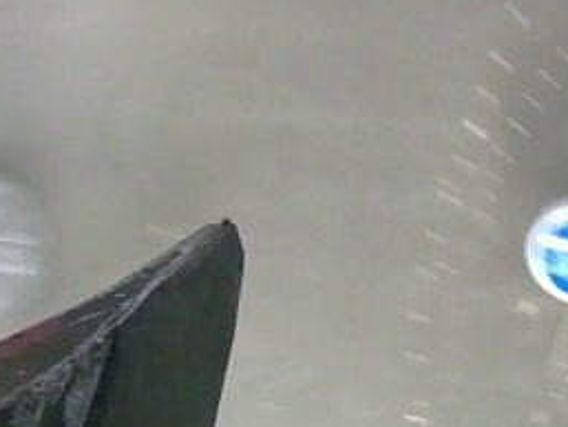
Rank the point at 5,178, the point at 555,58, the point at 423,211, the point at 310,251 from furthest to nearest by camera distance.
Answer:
the point at 5,178 → the point at 310,251 → the point at 423,211 → the point at 555,58

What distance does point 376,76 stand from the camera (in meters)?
0.29

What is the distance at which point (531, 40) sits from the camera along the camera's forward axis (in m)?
0.26

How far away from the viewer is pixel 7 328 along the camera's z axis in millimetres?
376

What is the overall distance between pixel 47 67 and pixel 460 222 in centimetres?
16.8

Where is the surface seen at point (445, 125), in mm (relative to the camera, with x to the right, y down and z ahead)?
(53, -29, 281)

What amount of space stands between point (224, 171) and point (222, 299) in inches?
7.15

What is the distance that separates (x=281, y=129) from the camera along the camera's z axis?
30.7 centimetres

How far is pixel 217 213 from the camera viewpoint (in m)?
0.33

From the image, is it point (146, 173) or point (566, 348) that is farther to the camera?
point (146, 173)

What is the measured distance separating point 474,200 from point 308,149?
6.1cm

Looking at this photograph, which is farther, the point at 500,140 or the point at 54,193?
the point at 54,193

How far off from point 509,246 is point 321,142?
74 millimetres

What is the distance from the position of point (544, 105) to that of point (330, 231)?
0.286 ft

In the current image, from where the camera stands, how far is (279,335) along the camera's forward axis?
0.32 meters

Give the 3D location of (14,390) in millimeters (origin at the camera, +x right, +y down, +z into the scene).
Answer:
(-24, 16, 87)

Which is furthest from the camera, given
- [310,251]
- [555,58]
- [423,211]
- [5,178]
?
[5,178]

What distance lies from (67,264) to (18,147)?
0.161 ft

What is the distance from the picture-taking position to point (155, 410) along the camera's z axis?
0.365 feet

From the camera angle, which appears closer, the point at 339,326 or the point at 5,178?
the point at 339,326

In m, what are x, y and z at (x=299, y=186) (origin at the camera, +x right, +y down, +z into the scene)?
(0.006, -0.010, 0.309)

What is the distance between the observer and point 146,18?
0.32 metres

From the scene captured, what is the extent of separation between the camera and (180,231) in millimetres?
333
